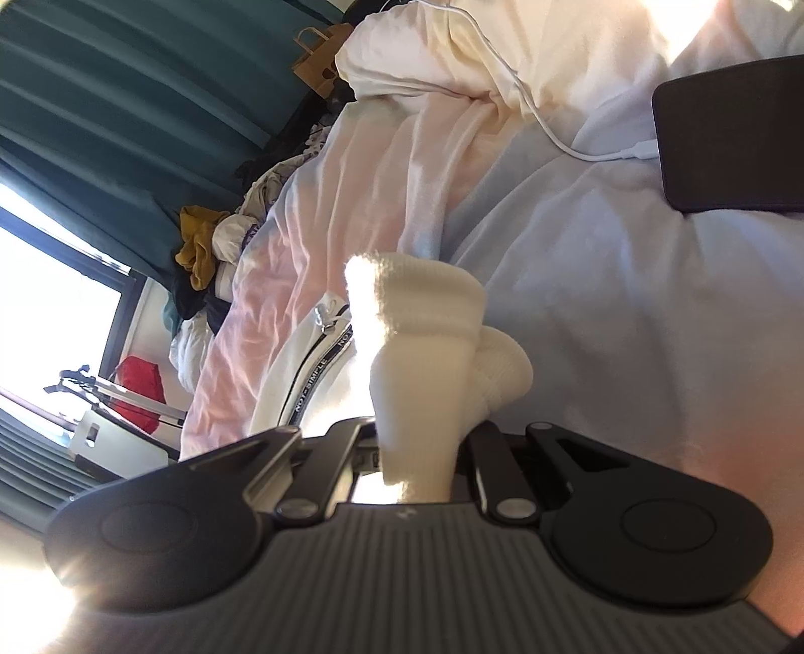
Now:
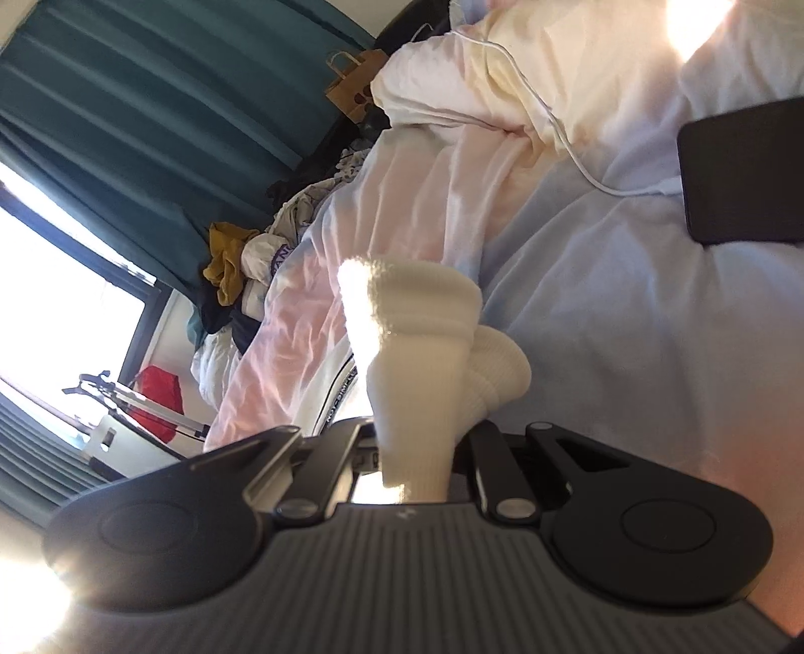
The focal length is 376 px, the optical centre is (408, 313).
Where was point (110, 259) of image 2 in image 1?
[84, 252]
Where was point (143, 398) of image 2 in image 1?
[124, 390]
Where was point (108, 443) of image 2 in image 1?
[93, 438]
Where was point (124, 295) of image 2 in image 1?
[100, 287]
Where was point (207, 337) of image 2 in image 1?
[183, 324]
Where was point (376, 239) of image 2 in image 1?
[337, 215]
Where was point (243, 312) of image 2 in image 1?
[217, 295]
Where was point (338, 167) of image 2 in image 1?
[307, 144]
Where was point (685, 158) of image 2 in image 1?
[661, 121]
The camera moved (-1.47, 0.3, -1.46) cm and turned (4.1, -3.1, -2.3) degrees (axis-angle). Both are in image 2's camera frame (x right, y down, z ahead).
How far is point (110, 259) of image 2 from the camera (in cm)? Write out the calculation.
In image 1: (84, 252)
Lens distortion: too large to triangulate
Depth ~ 133.7 cm
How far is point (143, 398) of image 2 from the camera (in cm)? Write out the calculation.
In image 1: (124, 390)
Lens distortion: too large to triangulate
Depth ~ 115.0 cm
